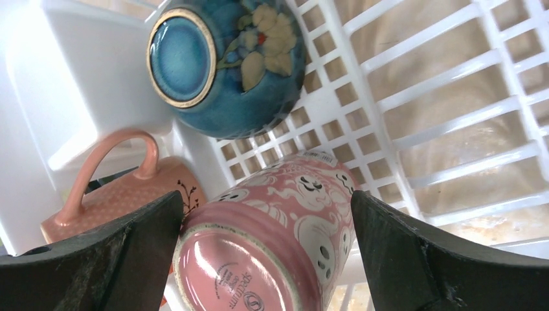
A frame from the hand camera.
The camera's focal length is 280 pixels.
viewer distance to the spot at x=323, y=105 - 214 millimeters
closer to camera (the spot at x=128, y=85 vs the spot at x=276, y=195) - the spot at x=276, y=195
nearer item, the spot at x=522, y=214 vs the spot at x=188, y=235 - the spot at x=188, y=235
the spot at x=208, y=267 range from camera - 133 millimeters
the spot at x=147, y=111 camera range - 224 millimeters
